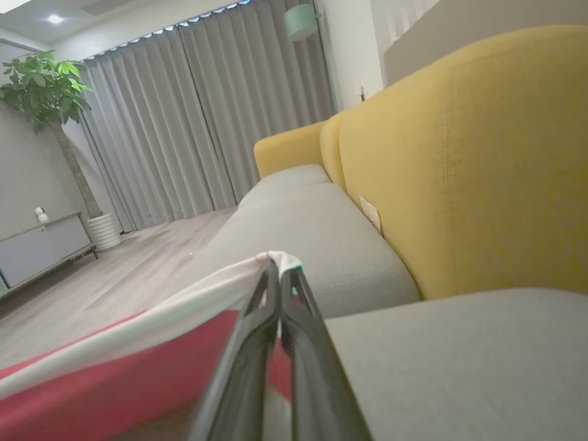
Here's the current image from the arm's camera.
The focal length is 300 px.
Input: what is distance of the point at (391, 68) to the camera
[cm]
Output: 150.6 cm
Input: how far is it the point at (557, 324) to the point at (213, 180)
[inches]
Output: 150.0 in
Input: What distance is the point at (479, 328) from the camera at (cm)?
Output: 32.1 cm
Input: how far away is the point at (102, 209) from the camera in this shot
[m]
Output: 3.615 m
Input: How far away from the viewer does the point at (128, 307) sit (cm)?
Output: 154.3 cm
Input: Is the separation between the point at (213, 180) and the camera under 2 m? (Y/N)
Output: N
